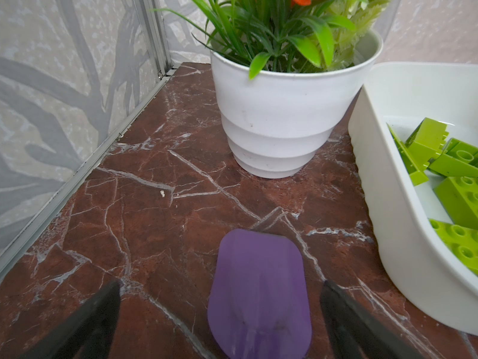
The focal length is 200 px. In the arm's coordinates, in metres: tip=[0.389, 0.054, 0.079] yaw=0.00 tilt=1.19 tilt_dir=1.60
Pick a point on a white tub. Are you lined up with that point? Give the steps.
White tub: at (458, 95)
Spot straight below the gripper: (222, 315)
Error right in the image ≈ 0.275 m
Error up in the image ≈ 0.192 m
Image right, in the arm's axes = (cos(yaw), sin(yaw)) = (cos(0.00), sin(0.00)) = (1.000, 0.000)
Image up, in the arm's axes = (-sin(yaw), cos(yaw)) = (0.000, 1.000)
Move = error right × image right + error up × image up = 0.275 × (1.000, 0.000) + 0.192 × (0.000, 1.000) = (0.275, 0.192) m
New position = tip + move = (0.389, 0.054) + (0.275, 0.192) = (0.664, 0.246) m
Length of the move = √(0.275² + 0.192²) = 0.335 m
Lined up (within 0.02 m)? 0.335 ≥ 0.02, so no
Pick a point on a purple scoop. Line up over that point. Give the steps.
Purple scoop: at (257, 312)
Spot straight below the gripper: (222, 315)
Error right in the image ≈ 0.023 m
Error up in the image ≈ 0.000 m
Image right, in the arm's axes = (cos(yaw), sin(yaw)) = (cos(0.00), sin(0.00)) = (1.000, 0.000)
Image up, in the arm's axes = (-sin(yaw), cos(yaw)) = (0.000, 1.000)
Move = error right × image right + error up × image up = 0.023 × (1.000, 0.000) + 0.000 × (0.000, 1.000) = (0.023, 0.000) m
New position = tip + move = (0.389, 0.054) + (0.023, 0.000) = (0.412, 0.054) m
Length of the move = √(0.023² + 0.000²) = 0.023 m
Already lined up (within 0.02 m)? 0.023 ≥ 0.02, so no
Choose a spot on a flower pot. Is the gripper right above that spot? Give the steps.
Flower pot: at (281, 111)
Spot straight below the gripper: (222, 315)
Error right in the image ≈ 0.046 m
Error up in the image ≈ 0.100 m
Image right, in the arm's axes = (cos(yaw), sin(yaw)) = (cos(0.00), sin(0.00)) = (1.000, 0.000)
Image up, in the arm's axes = (-sin(yaw), cos(yaw)) = (0.000, 1.000)
Move = error right × image right + error up × image up = 0.046 × (1.000, 0.000) + 0.100 × (0.000, 1.000) = (0.046, 0.100) m
New position = tip + move = (0.389, 0.054) + (0.046, 0.100) = (0.435, 0.154) m
Length of the move = √(0.046² + 0.100²) = 0.110 m
Lined up (within 0.02 m)? 0.110 ≥ 0.02, so no
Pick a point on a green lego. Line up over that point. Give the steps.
Green lego: at (427, 140)
Spot straight below the gripper: (222, 315)
Error right in the image ≈ 0.203 m
Error up in the image ≈ 0.130 m
Image right, in the arm's axes = (cos(yaw), sin(yaw)) = (cos(0.00), sin(0.00)) = (1.000, 0.000)
Image up, in the arm's axes = (-sin(yaw), cos(yaw)) = (0.000, 1.000)
Move = error right × image right + error up × image up = 0.203 × (1.000, 0.000) + 0.130 × (0.000, 1.000) = (0.203, 0.130) m
New position = tip + move = (0.389, 0.054) + (0.203, 0.130) = (0.592, 0.184) m
Length of the move = √(0.203² + 0.130²) = 0.241 m
Already lined up (within 0.02 m)? 0.241 ≥ 0.02, so no
